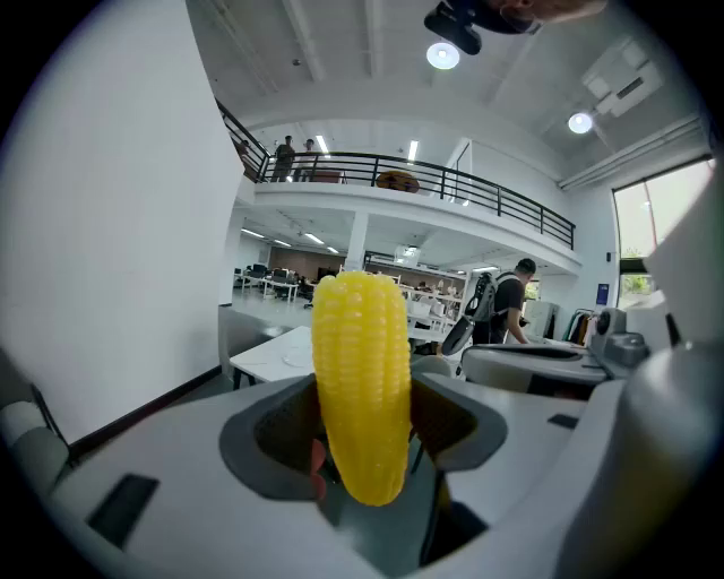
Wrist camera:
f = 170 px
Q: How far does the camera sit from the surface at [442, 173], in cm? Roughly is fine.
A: Close to 275 centimetres.
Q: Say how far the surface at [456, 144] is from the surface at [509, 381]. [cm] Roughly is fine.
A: About 587 centimetres.
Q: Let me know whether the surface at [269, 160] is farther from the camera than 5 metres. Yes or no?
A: No.
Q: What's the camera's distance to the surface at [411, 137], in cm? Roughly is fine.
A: It's about 380 centimetres away.
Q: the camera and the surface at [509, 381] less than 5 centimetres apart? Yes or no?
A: No.
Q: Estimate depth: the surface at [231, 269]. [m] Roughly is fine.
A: That's 4.14 metres.
